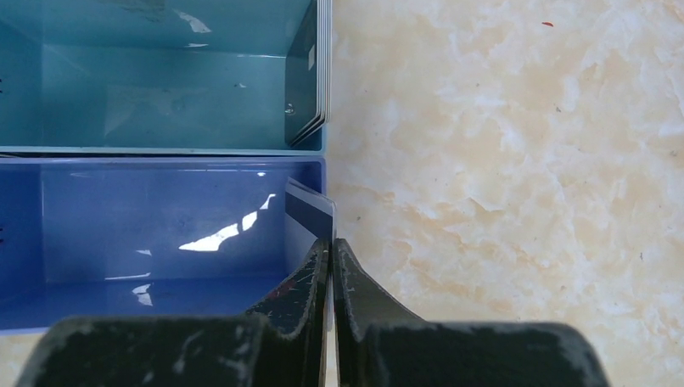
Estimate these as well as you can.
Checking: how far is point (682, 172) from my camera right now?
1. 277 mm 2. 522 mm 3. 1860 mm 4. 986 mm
1

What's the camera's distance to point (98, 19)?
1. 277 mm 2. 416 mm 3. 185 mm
3

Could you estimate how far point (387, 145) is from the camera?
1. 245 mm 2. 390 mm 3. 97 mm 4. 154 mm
1

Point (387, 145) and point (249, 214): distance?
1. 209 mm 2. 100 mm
2

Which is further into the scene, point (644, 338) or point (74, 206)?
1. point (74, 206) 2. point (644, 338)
2

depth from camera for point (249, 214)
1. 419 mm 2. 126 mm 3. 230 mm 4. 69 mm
3

